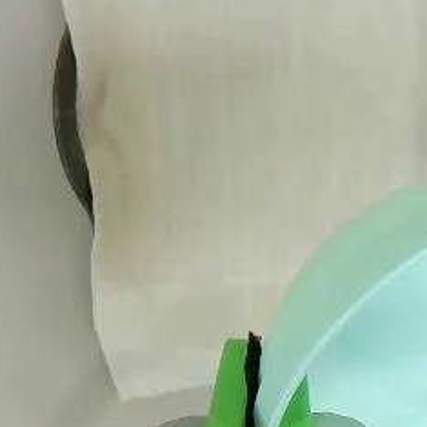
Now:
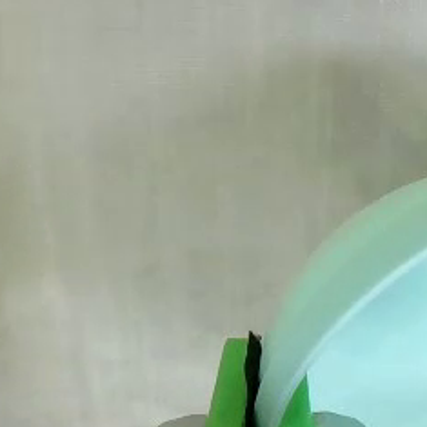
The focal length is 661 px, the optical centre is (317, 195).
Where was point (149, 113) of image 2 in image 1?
[214, 66]
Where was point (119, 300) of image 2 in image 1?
[195, 177]
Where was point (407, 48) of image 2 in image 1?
[343, 30]
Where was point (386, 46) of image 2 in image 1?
[331, 29]
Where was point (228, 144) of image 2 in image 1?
[254, 82]
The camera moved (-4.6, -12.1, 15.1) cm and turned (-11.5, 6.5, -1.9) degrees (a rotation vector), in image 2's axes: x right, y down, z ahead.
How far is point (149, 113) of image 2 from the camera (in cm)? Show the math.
In image 1: (214, 66)
Lens distortion: too large to triangulate
Depth ≈ 17.7 cm
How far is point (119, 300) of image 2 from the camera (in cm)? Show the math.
In image 1: (195, 177)
Lens distortion: too large to triangulate
Depth ≈ 20.4 cm
